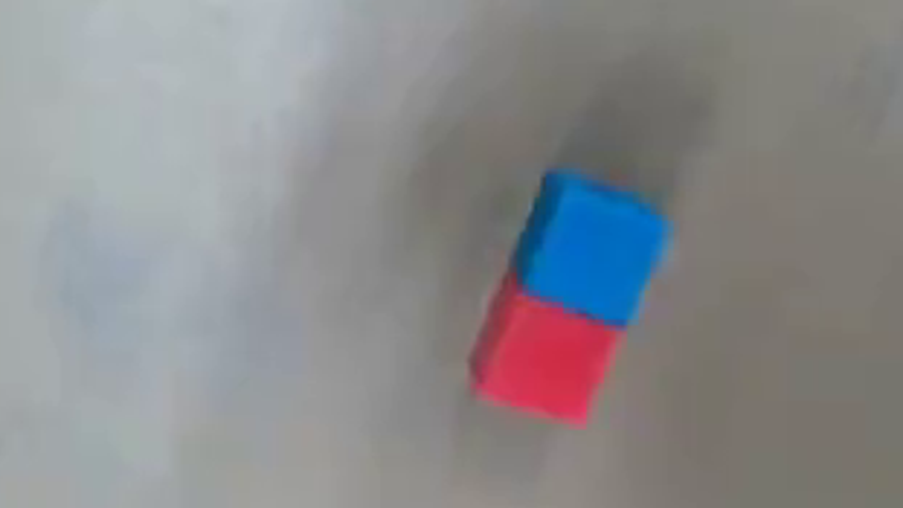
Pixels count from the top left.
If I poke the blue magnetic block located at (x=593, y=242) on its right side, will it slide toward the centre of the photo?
Yes

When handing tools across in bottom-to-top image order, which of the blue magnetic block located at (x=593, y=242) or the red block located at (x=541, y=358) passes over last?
The blue magnetic block

